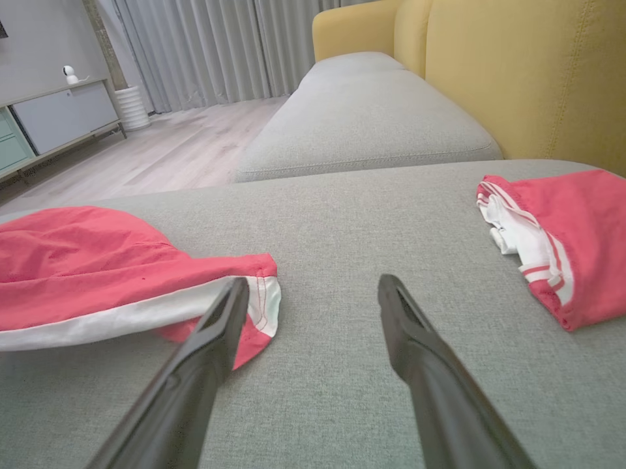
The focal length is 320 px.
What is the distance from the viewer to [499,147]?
2.148ft

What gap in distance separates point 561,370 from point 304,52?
12.354 ft

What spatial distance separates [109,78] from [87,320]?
3.259 metres

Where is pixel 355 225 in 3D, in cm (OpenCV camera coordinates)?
(4.2, -0.9, 32.2)

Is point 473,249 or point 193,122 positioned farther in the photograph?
point 193,122

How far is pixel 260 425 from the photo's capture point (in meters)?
0.175

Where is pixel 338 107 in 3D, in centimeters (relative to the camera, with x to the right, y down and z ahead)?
(6.6, -33.3, 87.4)

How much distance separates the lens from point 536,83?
0.541 metres

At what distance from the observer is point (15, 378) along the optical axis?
221mm

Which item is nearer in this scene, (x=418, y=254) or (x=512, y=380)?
(x=512, y=380)

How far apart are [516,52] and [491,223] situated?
48.4 centimetres

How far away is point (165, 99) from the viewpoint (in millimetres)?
3747

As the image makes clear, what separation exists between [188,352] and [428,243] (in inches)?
9.78

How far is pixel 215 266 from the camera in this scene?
236 millimetres

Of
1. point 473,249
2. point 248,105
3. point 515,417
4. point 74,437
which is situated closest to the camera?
point 515,417

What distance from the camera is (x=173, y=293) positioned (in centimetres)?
21.8

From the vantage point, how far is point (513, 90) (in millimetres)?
613
